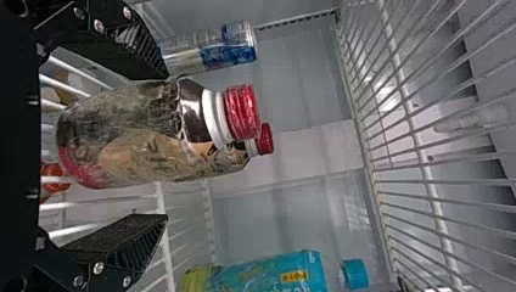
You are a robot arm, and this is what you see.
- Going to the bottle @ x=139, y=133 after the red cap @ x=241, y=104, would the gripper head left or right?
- Left.
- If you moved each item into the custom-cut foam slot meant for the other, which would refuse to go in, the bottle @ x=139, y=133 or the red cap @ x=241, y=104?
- The bottle.
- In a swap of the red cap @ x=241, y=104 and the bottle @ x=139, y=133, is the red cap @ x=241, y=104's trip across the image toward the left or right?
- Left.
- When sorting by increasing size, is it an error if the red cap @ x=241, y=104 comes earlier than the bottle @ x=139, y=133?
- No.
